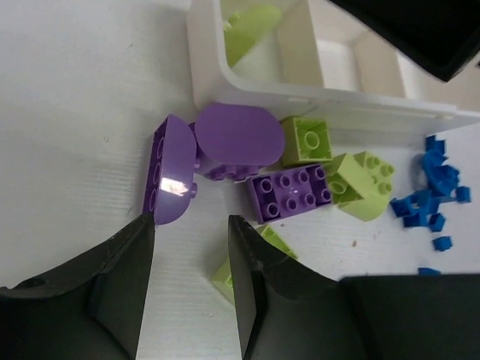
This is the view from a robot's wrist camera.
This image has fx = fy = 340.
Query: If you cut out the lime brick @ (306, 134) and the purple lego @ (171, 188) and pasted them in a row keeping their left-to-right order, which would be leftmost, the purple lego @ (171, 188) or the lime brick @ (306, 134)?
Result: the purple lego
Query: If the purple lego @ (171, 188) is tapped gently on its right side as the camera sees it, so it shifts a bit, are the lime brick @ (306, 134) and the purple lego @ (171, 188) further apart or closer together afterwards?
Result: further apart
